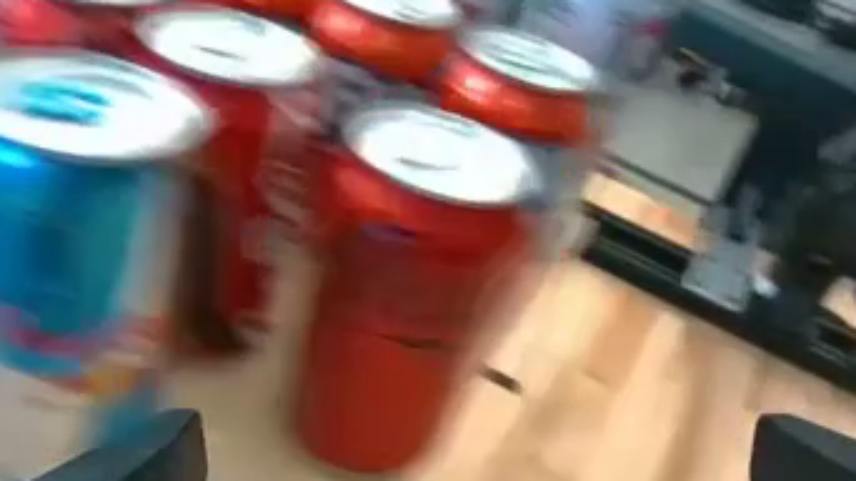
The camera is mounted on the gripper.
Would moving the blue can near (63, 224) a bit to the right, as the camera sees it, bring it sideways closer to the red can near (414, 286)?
yes
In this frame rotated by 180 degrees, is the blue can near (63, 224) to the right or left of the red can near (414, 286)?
right
